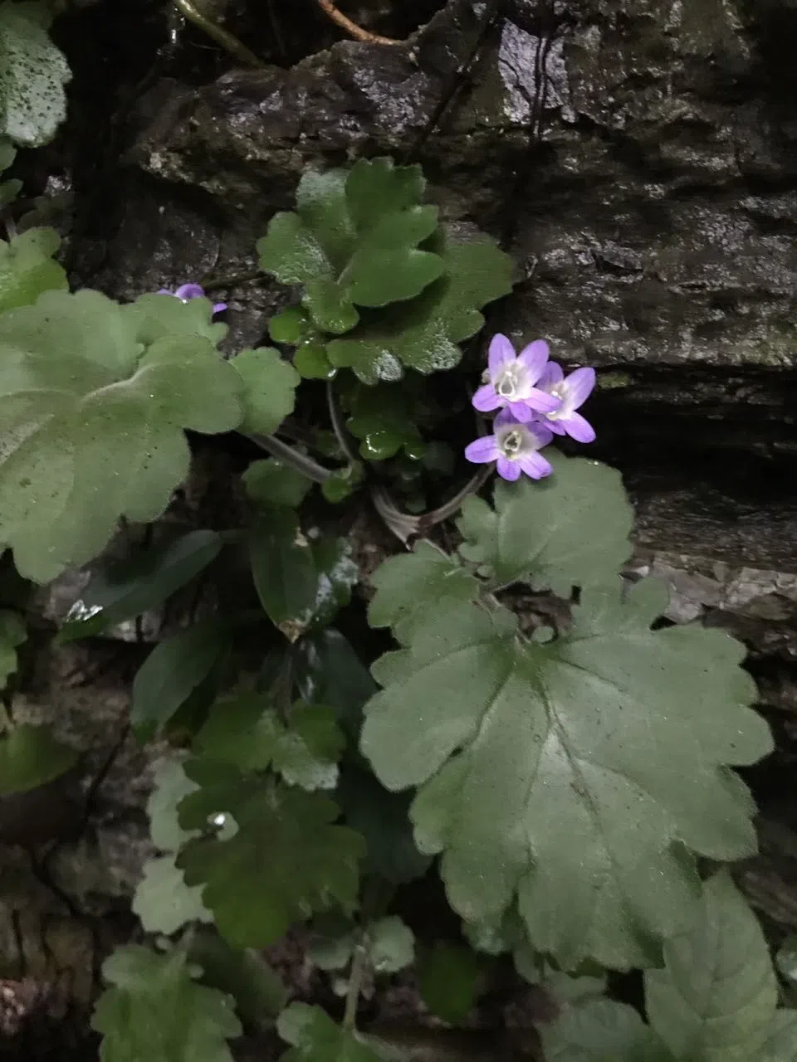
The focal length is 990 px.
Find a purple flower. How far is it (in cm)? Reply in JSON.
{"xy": [513, 447], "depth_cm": 19.9}
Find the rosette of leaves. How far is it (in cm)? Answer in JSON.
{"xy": [380, 273], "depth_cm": 20.5}
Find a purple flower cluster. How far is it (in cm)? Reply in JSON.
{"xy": [528, 408], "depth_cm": 19.1}
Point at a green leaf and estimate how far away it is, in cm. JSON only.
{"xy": [572, 767], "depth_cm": 17.5}
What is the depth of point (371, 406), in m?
0.220
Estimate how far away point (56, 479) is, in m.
0.174
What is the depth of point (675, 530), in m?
0.223
